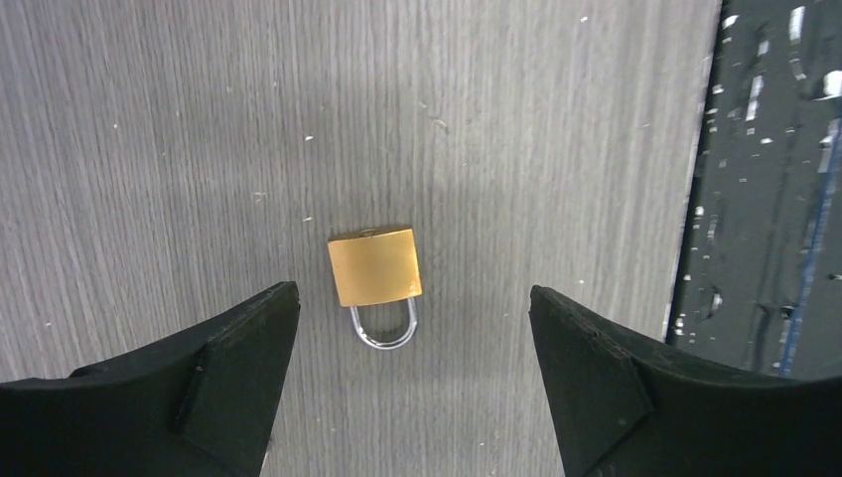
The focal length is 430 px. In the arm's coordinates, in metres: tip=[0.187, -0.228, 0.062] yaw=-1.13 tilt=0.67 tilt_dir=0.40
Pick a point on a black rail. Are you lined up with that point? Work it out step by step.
Black rail: pixel (764, 198)
Spot straight below the gripper: (410, 266)
Offset right in the picture ≈ 0.166 m
Offset up in the picture ≈ 0.027 m
Picture right, in the arm's axes = (cos(yaw), sin(yaw)) = (cos(-1.13), sin(-1.13)) = (0.427, -0.904)
Picture up, in the arm's axes = (-sin(yaw), cos(yaw)) = (0.904, 0.427)
Move = offset right × picture right + offset up × picture up = 0.166 × (0.427, -0.904) + 0.027 × (0.904, 0.427) = (0.095, -0.139) m
New position = tip + move = (0.187, -0.228) + (0.095, -0.139) = (0.282, -0.367) m
Distance to move = √(0.095² + (-0.139)²) = 0.168 m
Lined up (within 0.02 m)? 0.168 ≥ 0.02, so no
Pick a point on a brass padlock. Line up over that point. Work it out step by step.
Brass padlock: pixel (375, 267)
Spot straight below the gripper: (410, 266)
Offset right in the picture ≈ -0.015 m
Offset up in the picture ≈ -0.001 m
Picture right, in the arm's axes = (cos(yaw), sin(yaw)) = (cos(-1.13), sin(-1.13)) = (0.427, -0.904)
Picture up, in the arm's axes = (-sin(yaw), cos(yaw)) = (0.904, 0.427)
Move = offset right × picture right + offset up × picture up = -0.015 × (0.427, -0.904) + (-0.001) × (0.904, 0.427) = (-0.007, 0.013) m
New position = tip + move = (0.187, -0.228) + (-0.007, 0.013) = (0.180, -0.215) m
Distance to move = √((-0.007)² + 0.013²) = 0.015 m
Lined up to begin with (within 0.02 m)? 0.015 < 0.02, so yes
